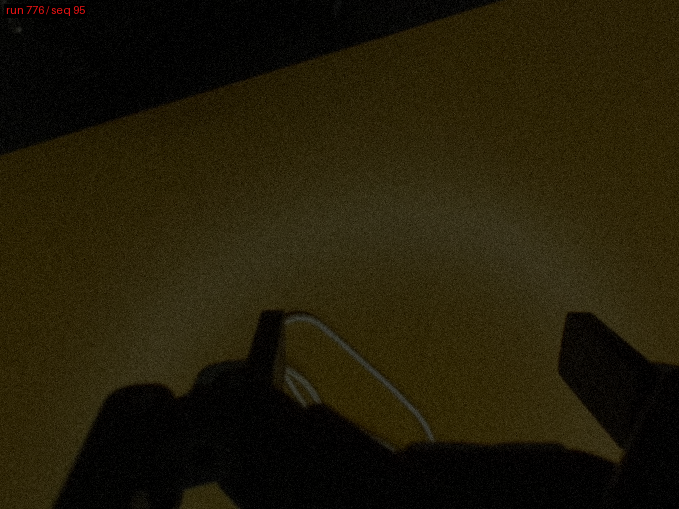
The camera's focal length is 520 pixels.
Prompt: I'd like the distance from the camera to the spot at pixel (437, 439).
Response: About 499 millimeters from the camera.

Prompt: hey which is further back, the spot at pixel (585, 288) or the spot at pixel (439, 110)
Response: The spot at pixel (585, 288) lies farther out.

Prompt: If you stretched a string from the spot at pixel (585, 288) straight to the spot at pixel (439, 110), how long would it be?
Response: Around 220 millimeters, point to point.

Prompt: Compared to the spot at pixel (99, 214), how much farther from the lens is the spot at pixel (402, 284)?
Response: The spot at pixel (402, 284) is farther by 62 millimeters.

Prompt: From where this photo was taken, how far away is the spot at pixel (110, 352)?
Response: Close to 416 millimeters.

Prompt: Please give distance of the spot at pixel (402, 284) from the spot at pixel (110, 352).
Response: Roughly 248 millimeters in a straight line.

